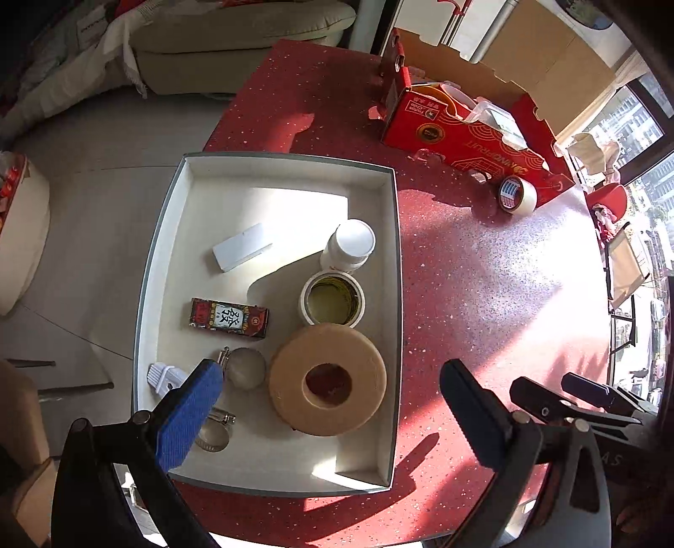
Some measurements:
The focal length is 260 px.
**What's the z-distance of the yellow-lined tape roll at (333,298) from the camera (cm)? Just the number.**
21.9

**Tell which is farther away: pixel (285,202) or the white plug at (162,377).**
pixel (285,202)

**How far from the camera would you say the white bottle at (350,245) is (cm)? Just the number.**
17.2

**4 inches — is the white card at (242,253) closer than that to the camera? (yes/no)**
No.

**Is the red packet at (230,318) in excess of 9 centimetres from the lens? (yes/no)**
Yes.

